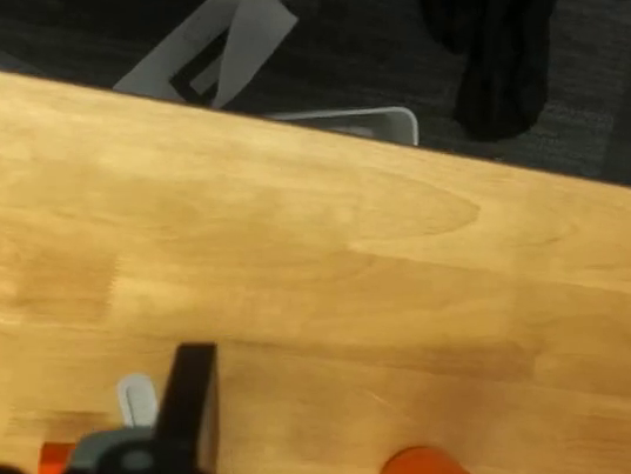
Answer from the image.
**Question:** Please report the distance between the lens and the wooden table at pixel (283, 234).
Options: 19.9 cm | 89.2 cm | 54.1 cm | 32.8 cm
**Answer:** 54.1 cm

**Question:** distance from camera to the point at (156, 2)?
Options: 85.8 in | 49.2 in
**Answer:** 49.2 in

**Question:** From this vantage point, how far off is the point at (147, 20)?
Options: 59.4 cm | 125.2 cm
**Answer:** 125.2 cm

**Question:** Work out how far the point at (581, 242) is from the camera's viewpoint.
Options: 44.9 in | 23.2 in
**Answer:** 23.2 in

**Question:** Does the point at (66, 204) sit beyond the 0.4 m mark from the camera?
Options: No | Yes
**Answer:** Yes

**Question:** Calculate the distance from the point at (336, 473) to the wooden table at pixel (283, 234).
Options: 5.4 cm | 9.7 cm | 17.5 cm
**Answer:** 17.5 cm

